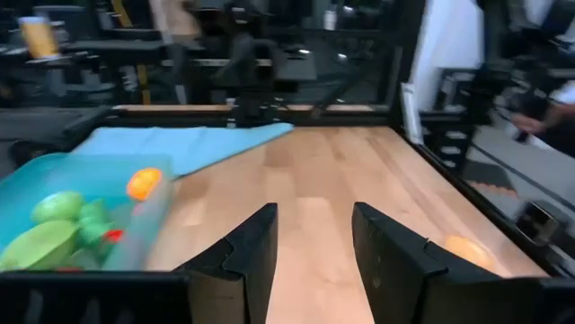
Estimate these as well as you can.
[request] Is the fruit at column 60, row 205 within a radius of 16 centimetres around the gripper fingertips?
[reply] no
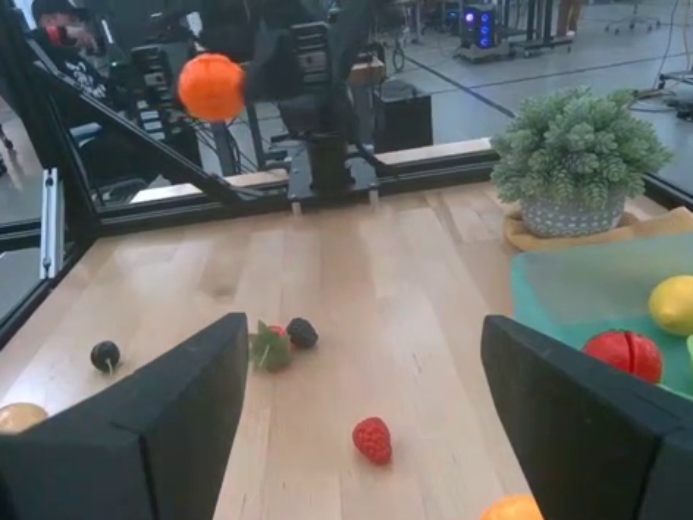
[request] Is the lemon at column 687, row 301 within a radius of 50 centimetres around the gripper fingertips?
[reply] yes
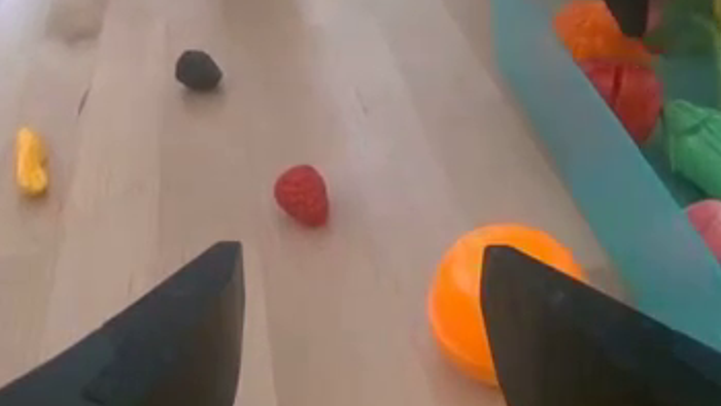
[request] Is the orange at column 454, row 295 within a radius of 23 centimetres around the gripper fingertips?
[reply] yes
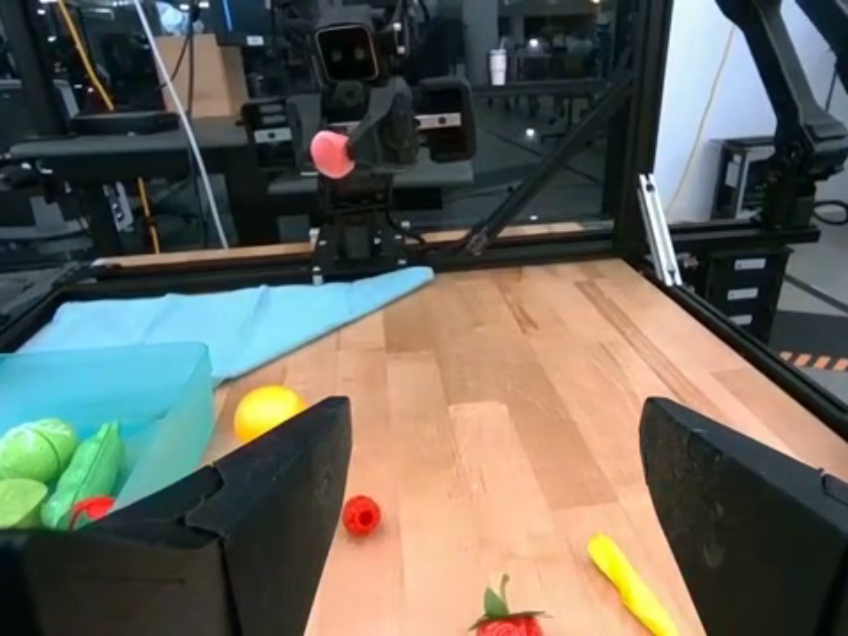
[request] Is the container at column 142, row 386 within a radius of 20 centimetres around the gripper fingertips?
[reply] no
